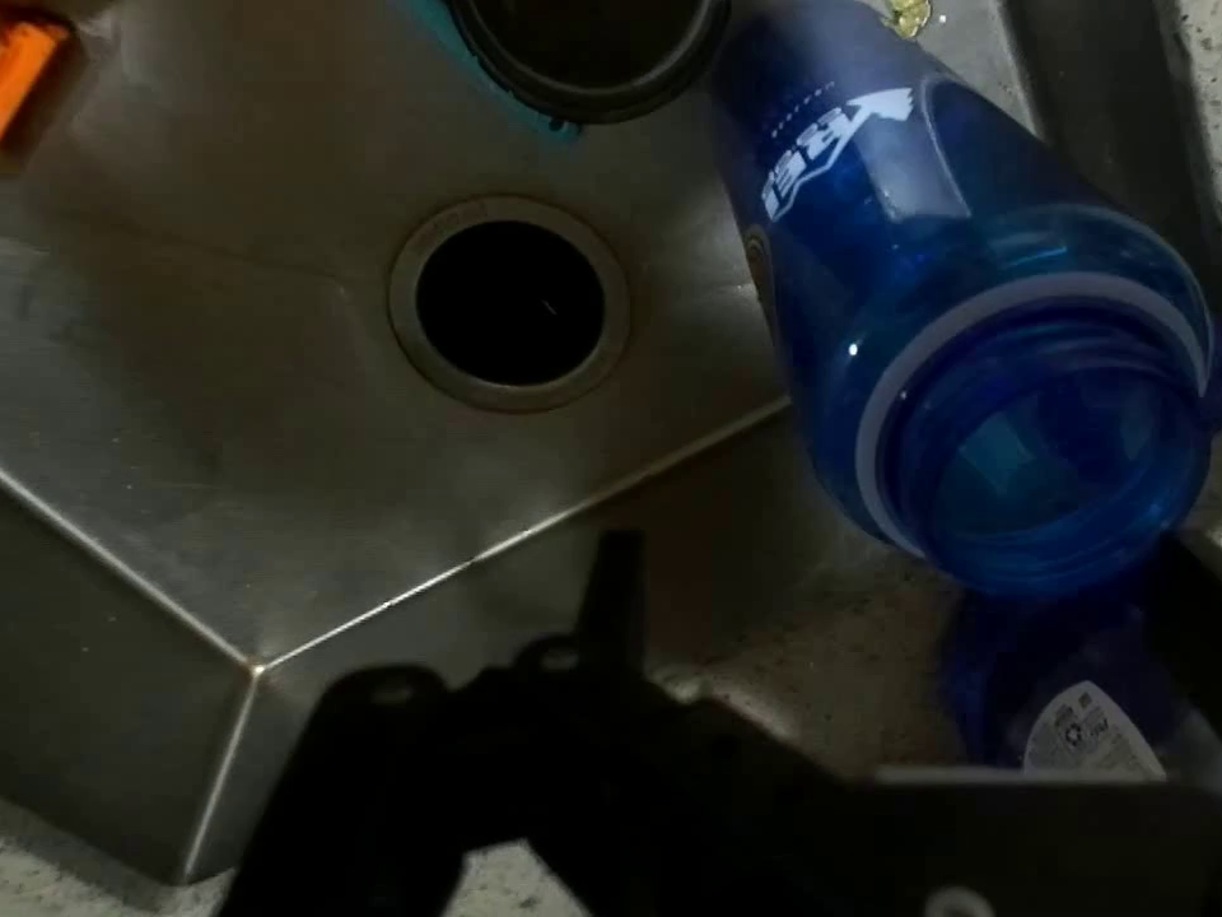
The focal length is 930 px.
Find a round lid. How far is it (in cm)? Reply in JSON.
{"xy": [595, 59], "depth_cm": 38.2}
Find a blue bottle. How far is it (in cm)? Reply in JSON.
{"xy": [1013, 364], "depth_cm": 17.9}
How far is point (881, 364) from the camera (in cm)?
18.8
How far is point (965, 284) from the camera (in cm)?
18.3
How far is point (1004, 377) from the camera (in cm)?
17.9
